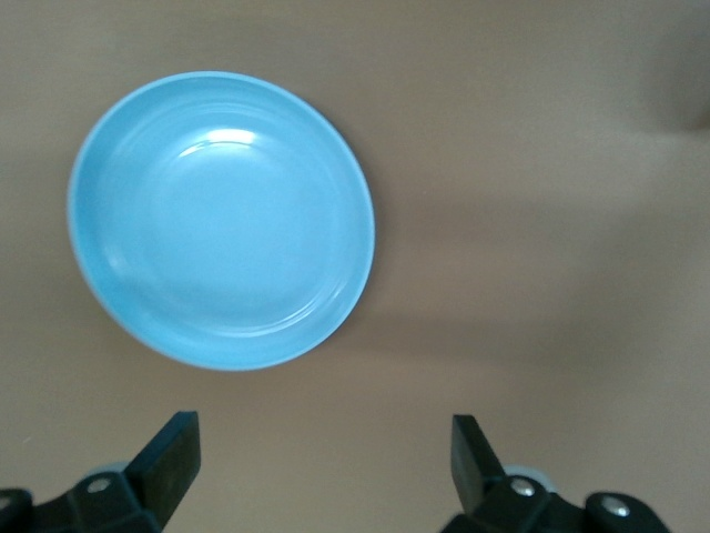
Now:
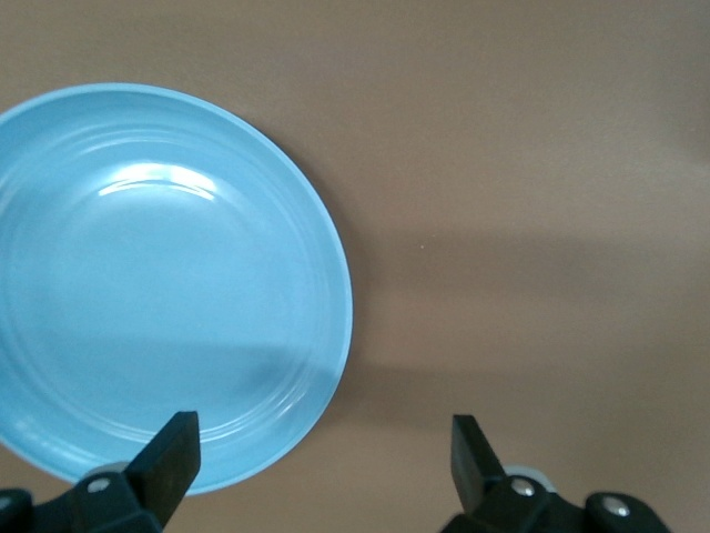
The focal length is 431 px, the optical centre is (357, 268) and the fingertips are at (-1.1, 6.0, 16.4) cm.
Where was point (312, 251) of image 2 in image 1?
[345, 196]
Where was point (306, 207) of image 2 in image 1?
[342, 162]
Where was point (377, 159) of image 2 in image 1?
[394, 126]
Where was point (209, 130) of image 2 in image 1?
[268, 103]
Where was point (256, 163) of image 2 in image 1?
[305, 129]
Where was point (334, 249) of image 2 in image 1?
[362, 194]
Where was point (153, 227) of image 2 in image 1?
[227, 176]
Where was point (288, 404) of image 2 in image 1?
[322, 309]
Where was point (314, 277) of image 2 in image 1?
[346, 216]
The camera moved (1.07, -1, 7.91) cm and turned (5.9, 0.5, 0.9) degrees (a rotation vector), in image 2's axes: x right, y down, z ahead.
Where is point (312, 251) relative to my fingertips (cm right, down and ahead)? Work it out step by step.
In image 1: (345, 196)
Lens distortion: small
Corrected for the turn = (345, 196) rotated by (-5.9, -0.5, -0.9) degrees = (341, 241)
Disparity in x = 341 - 312 = 29 px
Pixels from centre = 341 - 357 = -16 px
Depth = (focal length * move right - pixels from centre * move ahead) / disparity = (431 * 1.07 - (-16) * 7.91) / 29 = (461.17 - (-126.56)) / 29 = 587.73 / 29 = 20.3 cm
Right of the camera = (x - centre x) * depth / focal length = (312 - 357) * 20.3 / 431 = -2.1 cm
Down from the camera = (y - centre y) * depth / focal length = (251 - 268) * 20.3 / 431 = -0.8 cm
Offset = (right, down, depth) - fingertips = (-2.1, -0.8, 20.3) - (-1.1, 6.0, 16.4) = (-1.0, -6.8, 3.9) cm
If I closed now, would that point be between the fingertips? no
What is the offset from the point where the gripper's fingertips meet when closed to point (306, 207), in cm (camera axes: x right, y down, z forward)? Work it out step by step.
In image 1: (342, 162)
Lens distortion: small
Corrected for the turn = (342, 162) rotated by (-5.9, -0.5, -0.9) degrees = (337, 208)
Disparity in x = 337 - 306 = 31 px
Pixels from centre = 337 - 357 = -20 px
Depth = (focal length * move right - pixels from centre * move ahead) / disparity = (431 * 1.07 - (-20) * 7.91) / 31 = (461.17 - (-158.2)) / 31 = 619.37 / 31 = 20.0 cm
Right of the camera = (x - centre x) * depth / focal length = (306 - 357) * 20.0 / 431 = -2.4 cm
Down from the camera = (y - centre y) * depth / focal length = (207 - 268) * 20.0 / 431 = -2.8 cm
Offset = (right, down, depth) - fingertips = (-2.4, -2.8, 20.0) - (-1.1, 6.0, 16.4) = (-1.3, -8.8, 3.6) cm
If I closed now, would that point be between the fingertips? no
